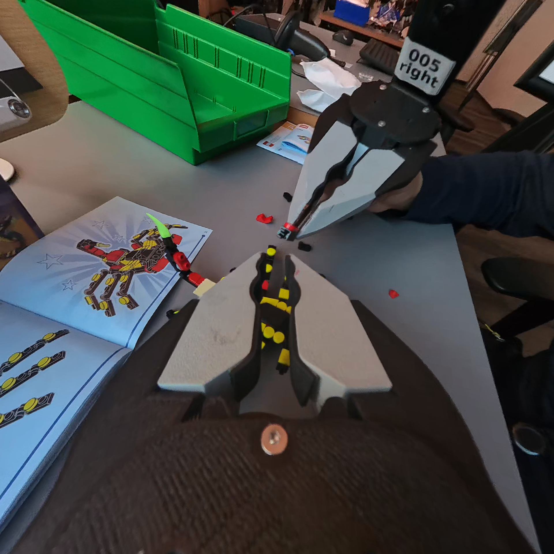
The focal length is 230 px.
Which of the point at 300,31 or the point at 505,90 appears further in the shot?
the point at 505,90

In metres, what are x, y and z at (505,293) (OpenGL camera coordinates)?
(0.367, -0.027, -0.373)

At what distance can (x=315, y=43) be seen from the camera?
1.856 ft

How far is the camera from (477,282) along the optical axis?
1402 millimetres

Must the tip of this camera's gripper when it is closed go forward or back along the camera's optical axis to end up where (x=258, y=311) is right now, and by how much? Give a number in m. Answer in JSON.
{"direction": "back", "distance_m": 0.062}

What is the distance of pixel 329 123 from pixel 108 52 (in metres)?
0.263

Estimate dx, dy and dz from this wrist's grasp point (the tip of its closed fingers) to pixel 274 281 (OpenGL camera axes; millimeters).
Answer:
(-2, -19, -67)

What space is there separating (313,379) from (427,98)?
24.0 centimetres

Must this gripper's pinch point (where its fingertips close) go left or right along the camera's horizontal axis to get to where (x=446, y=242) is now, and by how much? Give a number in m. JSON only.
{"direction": "right", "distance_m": 0.230}

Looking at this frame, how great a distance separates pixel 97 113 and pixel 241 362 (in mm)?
442

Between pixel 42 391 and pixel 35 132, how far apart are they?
0.322m

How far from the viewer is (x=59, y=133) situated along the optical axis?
0.942ft

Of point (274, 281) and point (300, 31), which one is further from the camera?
point (300, 31)

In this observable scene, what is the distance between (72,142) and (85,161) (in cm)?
4.7

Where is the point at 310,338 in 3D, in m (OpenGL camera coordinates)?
(0.011, -0.021, -0.078)

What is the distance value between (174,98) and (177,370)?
0.288 meters

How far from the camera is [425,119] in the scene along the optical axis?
0.185 m

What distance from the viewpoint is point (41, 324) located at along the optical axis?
0.151 m

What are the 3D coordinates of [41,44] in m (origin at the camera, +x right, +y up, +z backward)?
(-0.207, 0.205, -0.204)

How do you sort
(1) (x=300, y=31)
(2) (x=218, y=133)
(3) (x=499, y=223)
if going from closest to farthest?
(2) (x=218, y=133) < (3) (x=499, y=223) < (1) (x=300, y=31)

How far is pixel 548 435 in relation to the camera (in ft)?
0.809

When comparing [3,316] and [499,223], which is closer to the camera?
[3,316]

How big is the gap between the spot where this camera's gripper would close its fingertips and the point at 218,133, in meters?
0.217

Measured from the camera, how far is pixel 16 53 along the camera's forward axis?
0.620 feet

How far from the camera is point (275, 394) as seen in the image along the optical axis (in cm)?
16.1

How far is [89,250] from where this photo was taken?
186 mm

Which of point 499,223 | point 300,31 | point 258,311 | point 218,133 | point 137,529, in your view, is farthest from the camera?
point 300,31
